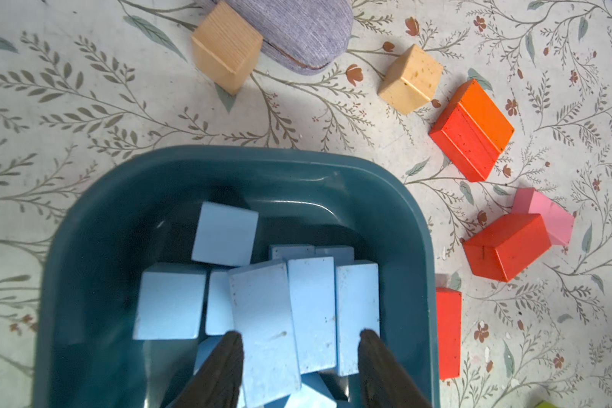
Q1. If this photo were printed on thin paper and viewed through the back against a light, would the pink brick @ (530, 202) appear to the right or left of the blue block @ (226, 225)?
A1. Left

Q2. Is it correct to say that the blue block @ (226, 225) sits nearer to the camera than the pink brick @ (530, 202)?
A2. Yes

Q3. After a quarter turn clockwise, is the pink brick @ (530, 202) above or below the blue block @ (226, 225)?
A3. Below

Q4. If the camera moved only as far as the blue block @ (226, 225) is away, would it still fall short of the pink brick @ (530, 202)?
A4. Yes

